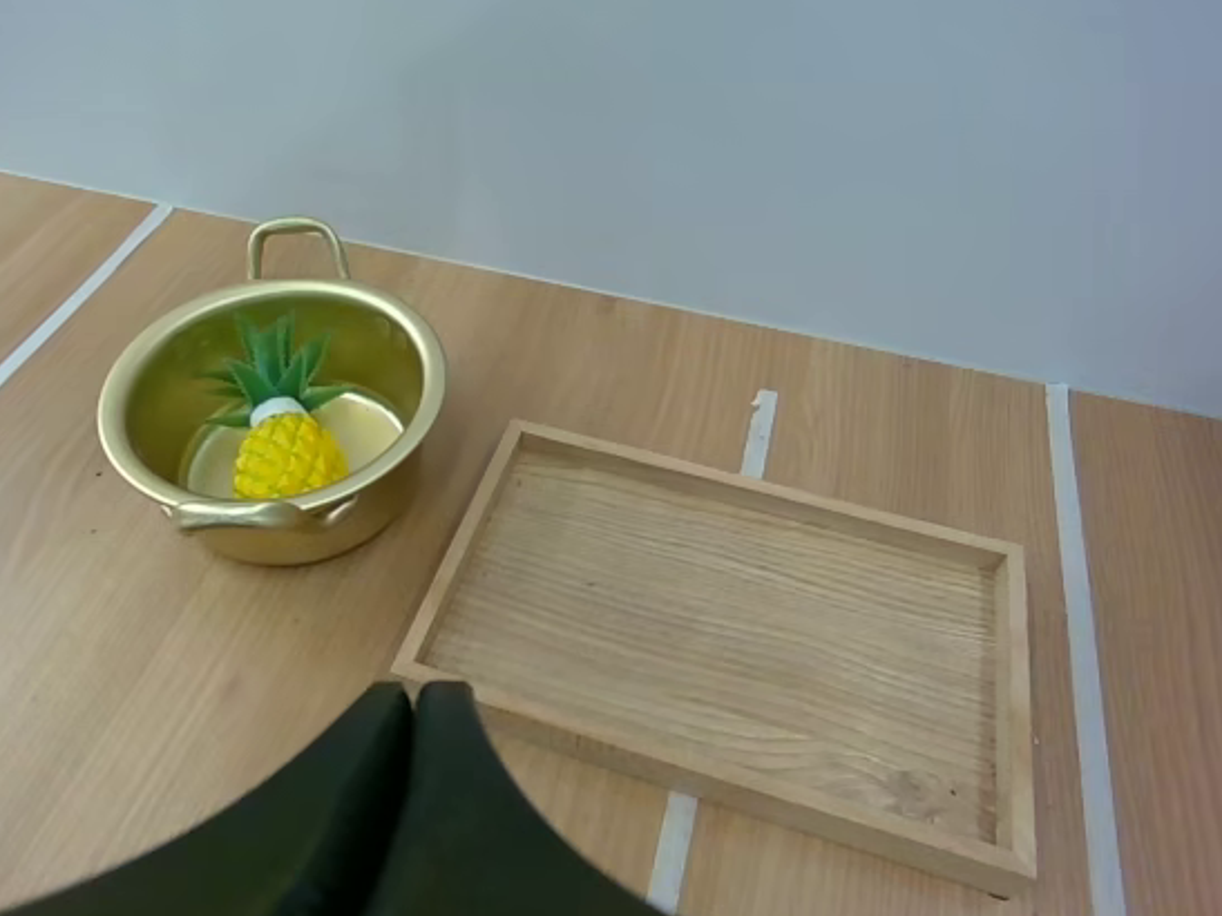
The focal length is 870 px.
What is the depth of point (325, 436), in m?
0.42
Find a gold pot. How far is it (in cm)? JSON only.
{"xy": [155, 407], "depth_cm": 44.7}
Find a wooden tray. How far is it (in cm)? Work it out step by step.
Pixel: (789, 655)
Endpoints: (453, 540), (1029, 727)
Span in pixels = √((1029 - 453)² + (727 - 540)²) = 606 px
Physical span ≈ 26.0 cm
Depth = focal length × physical span / span in pixels = 870 × 26.0 / 606 = 37.3 cm
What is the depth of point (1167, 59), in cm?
37.7
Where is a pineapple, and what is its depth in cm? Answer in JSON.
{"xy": [289, 454], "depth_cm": 40.9}
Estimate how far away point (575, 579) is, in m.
0.42
